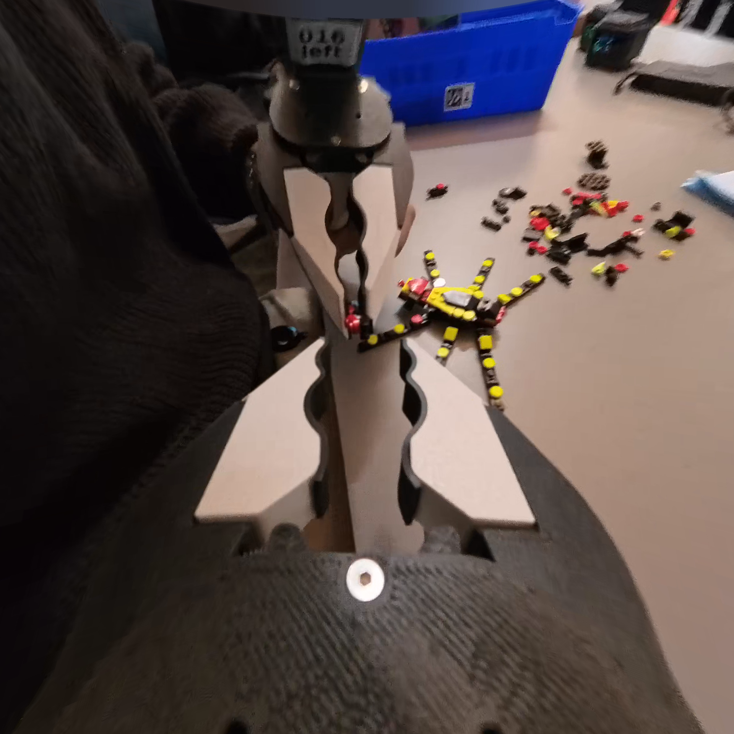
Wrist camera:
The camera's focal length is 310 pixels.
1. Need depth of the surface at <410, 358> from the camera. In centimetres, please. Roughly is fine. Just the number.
12
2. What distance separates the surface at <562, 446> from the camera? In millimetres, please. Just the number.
195
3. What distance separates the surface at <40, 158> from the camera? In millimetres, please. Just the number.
129
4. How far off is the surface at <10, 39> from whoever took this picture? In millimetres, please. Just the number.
136
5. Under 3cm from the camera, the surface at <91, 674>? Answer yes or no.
no
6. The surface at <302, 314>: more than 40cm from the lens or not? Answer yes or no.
no
